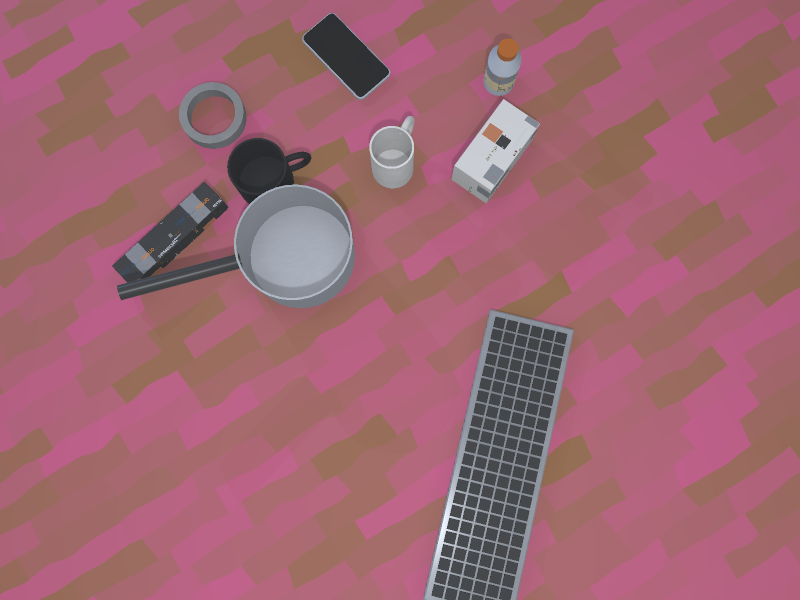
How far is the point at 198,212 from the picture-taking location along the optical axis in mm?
1141

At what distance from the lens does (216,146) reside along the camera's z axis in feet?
3.895

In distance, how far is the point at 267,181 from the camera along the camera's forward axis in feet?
3.881

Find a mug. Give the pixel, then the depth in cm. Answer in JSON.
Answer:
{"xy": [262, 167], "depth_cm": 118.7}

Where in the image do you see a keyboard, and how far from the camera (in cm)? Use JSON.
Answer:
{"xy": [500, 461], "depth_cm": 110.4}

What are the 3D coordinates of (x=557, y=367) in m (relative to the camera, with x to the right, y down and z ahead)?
(0.236, 0.101, 1.122)

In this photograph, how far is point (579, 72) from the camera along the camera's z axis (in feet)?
3.982

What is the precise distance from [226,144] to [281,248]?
7.56 inches

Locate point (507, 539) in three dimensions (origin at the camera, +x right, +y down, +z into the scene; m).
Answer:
(0.155, 0.346, 1.083)

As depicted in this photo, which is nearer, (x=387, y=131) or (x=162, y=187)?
(x=387, y=131)

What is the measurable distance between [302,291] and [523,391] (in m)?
0.368

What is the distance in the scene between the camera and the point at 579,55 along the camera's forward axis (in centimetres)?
121.8

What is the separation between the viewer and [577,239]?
3.839 feet

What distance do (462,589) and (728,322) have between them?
567 millimetres

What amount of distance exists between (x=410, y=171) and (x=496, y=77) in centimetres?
19.5

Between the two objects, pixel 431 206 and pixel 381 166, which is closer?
pixel 381 166

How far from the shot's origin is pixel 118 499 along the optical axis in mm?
1111

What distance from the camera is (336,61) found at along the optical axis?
3.969ft
